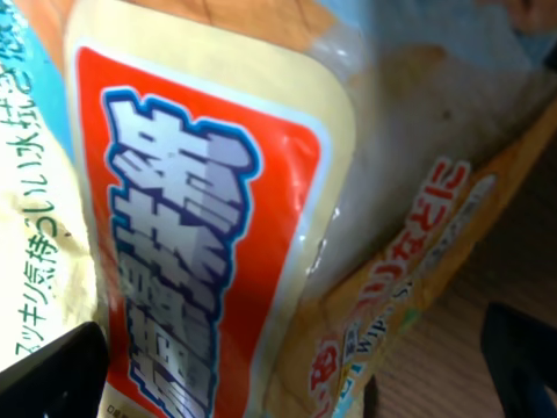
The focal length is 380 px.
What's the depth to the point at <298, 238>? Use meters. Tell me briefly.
Close to 0.052 meters.

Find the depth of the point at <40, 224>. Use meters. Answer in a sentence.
That's 0.082 meters.

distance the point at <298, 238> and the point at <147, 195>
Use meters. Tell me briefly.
About 0.027 meters, straight-line.

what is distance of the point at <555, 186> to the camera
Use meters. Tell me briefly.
Looks like 0.100 meters.

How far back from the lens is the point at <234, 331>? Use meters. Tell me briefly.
Estimated at 0.062 meters.

